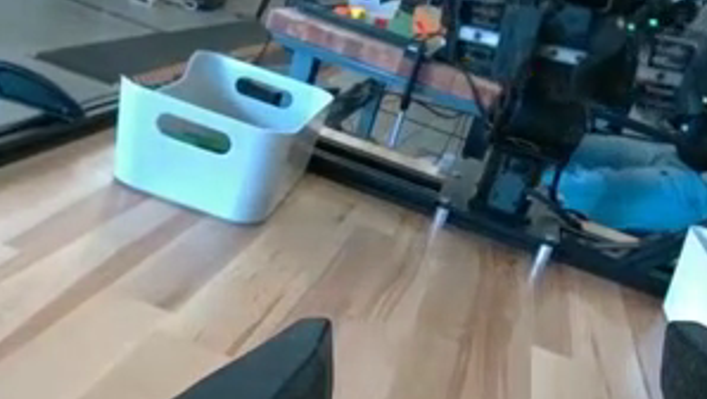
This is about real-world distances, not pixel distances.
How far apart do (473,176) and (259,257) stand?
33.8 cm

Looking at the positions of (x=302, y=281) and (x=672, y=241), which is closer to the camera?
(x=302, y=281)

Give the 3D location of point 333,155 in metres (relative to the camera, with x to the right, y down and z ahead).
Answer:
(-0.018, -0.045, 0.806)

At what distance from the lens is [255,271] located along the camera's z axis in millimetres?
550

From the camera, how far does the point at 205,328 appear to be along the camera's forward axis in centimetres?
46.3

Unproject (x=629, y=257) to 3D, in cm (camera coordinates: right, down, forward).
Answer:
(27.6, 5.8, 73.9)

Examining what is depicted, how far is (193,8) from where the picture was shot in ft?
17.698

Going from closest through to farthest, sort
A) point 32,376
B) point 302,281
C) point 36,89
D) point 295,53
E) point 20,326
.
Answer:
point 32,376 → point 20,326 → point 302,281 → point 36,89 → point 295,53

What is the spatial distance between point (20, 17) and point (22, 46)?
1.734ft

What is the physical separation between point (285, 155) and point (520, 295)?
22.8cm

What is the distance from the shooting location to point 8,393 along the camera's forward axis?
36.9cm

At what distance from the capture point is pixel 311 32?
1.881 metres

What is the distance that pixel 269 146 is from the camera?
58.9 cm

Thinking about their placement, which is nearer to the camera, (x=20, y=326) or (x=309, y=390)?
(x=309, y=390)

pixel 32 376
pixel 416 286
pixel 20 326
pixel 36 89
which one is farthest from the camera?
pixel 36 89

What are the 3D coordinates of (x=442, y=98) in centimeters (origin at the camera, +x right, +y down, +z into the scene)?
(21.7, -24.0, 183.6)

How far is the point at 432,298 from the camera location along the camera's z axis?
1.943ft

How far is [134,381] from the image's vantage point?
40.0 cm

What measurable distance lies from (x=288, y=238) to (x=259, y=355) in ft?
1.727

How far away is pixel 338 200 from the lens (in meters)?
0.734

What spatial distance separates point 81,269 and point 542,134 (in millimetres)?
425

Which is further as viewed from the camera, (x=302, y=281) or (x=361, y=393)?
(x=302, y=281)

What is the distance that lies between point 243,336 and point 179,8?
5251mm
